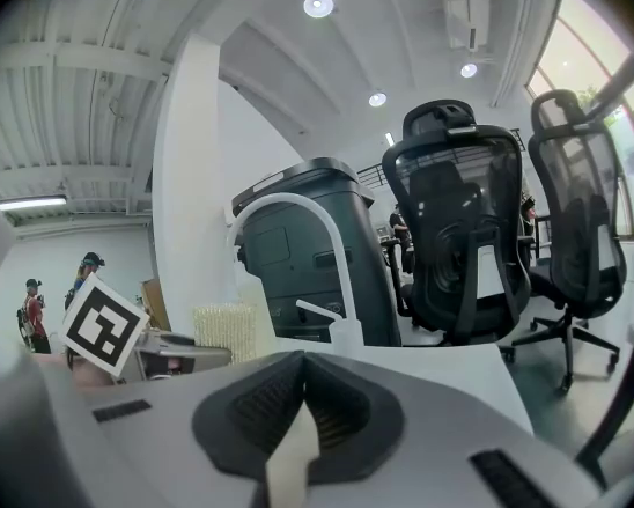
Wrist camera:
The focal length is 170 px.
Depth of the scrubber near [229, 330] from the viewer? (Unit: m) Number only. 0.208
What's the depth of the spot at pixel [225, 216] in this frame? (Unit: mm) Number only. 642
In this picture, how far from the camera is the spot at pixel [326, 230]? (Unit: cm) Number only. 55.8
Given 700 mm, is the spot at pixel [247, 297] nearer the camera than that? yep
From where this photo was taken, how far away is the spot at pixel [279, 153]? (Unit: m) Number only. 2.424
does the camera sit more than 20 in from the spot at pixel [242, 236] yep
